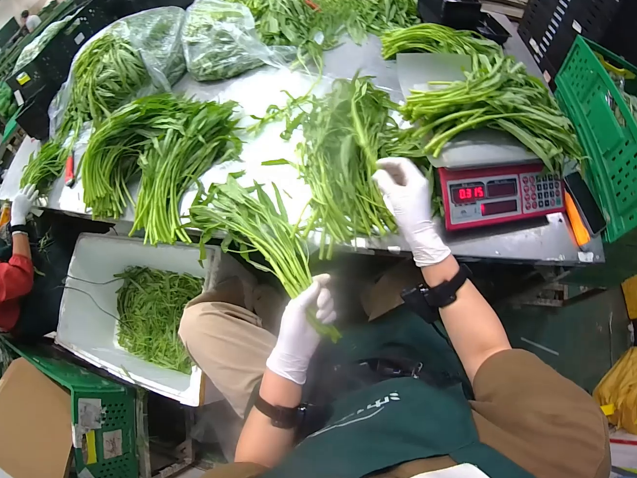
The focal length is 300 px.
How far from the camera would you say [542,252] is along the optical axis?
484mm

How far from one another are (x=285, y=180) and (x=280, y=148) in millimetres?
85

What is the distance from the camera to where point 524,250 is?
49.3cm

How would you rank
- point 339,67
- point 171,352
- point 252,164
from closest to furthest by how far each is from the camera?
point 252,164 < point 339,67 < point 171,352

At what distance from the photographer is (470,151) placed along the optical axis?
0.461 metres

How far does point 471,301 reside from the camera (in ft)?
1.234

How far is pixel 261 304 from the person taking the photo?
1066mm

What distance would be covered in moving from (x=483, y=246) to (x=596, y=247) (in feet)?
1.058

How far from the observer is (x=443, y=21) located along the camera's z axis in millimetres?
679

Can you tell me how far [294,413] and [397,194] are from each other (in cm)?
36.6

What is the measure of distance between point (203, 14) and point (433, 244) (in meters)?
1.006

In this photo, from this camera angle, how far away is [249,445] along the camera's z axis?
0.367 metres

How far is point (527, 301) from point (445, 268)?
3.763 ft

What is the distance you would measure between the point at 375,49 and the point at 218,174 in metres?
0.584

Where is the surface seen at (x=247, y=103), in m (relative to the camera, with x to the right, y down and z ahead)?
(-0.185, -0.343, 0.695)

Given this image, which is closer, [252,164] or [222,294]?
[252,164]

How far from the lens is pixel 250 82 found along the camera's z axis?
2.409 feet

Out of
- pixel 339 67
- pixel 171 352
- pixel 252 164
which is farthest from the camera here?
pixel 171 352

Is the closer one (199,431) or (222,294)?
(222,294)

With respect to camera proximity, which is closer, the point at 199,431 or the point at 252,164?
the point at 252,164

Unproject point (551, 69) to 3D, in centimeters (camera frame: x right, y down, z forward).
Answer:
(110.3, -78.2, 91.7)

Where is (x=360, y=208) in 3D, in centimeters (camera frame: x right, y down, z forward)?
(7.5, -5.5, 53.2)

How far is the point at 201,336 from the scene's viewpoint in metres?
0.543
